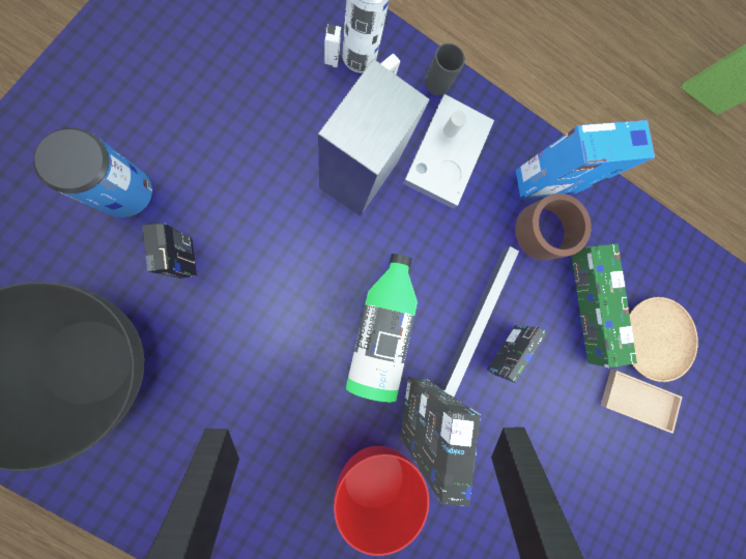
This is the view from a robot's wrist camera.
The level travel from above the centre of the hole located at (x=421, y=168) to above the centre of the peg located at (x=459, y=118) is 78mm.
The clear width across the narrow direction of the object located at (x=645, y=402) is 55mm.
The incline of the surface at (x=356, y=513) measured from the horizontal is 70°.
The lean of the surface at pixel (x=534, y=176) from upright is 0°.
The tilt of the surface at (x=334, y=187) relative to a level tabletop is 90°.
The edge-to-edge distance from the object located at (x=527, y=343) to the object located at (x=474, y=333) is 39mm.
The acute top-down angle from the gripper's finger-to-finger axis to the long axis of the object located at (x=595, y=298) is 83°.
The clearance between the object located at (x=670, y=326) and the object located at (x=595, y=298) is 11mm.
